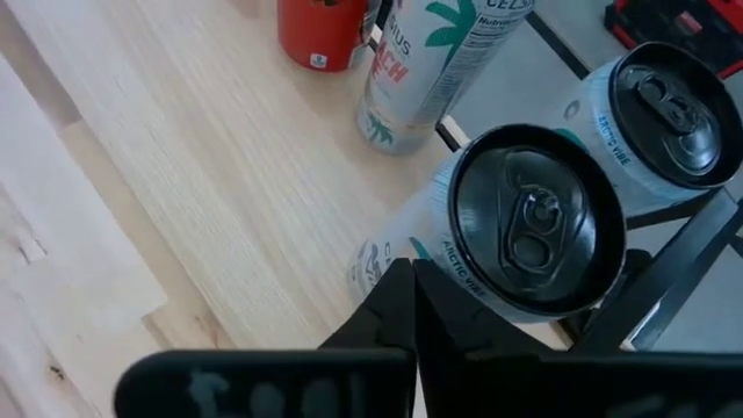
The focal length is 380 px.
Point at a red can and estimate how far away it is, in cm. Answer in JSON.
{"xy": [326, 27], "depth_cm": 22.9}
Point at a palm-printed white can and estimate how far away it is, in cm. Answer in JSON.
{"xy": [445, 35], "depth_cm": 16.2}
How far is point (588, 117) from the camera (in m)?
0.130
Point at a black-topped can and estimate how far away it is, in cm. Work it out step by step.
Location: (648, 114)
Edges: (606, 64), (706, 188)
Apparent span = √((706 − 606)² + (188 − 64)²) = 159 px
Real span ≈ 5.3 cm
Depth = focal length × real span ÷ apparent span = 380 × 5.3 ÷ 159 = 12.7 cm
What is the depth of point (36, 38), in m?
0.237
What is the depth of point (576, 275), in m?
0.105
